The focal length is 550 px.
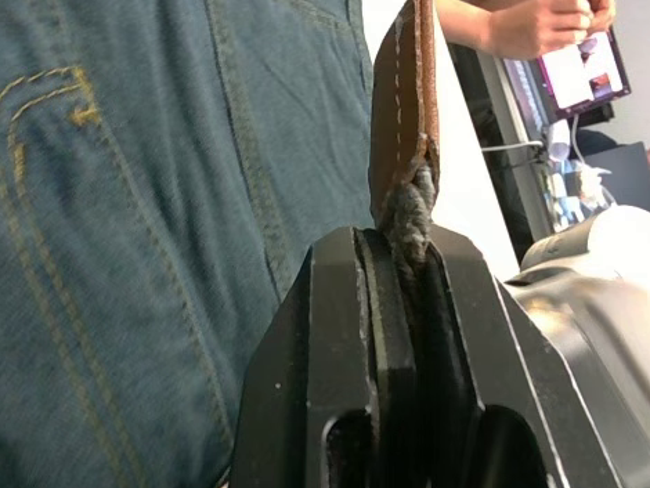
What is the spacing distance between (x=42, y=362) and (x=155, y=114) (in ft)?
0.310

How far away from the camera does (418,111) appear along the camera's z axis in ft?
0.258

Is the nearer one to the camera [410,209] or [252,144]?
[410,209]

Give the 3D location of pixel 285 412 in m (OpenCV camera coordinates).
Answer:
(-0.004, 0.018, 0.059)

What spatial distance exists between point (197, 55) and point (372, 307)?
0.189m

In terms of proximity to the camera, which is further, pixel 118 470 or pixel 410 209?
pixel 118 470

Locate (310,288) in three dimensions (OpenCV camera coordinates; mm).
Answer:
(-2, 6, 70)

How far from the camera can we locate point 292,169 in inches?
10.49

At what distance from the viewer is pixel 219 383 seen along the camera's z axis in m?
0.185

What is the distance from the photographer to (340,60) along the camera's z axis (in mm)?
354

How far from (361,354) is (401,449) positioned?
13 millimetres

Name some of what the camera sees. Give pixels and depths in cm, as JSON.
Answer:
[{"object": "tan leather", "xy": [404, 97], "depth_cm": 8.4}]

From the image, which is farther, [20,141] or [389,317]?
[20,141]

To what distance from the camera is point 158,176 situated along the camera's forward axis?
0.191m

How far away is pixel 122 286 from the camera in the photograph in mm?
171

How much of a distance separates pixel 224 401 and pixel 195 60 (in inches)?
5.34

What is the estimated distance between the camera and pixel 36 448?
0.461ft

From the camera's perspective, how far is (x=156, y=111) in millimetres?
200
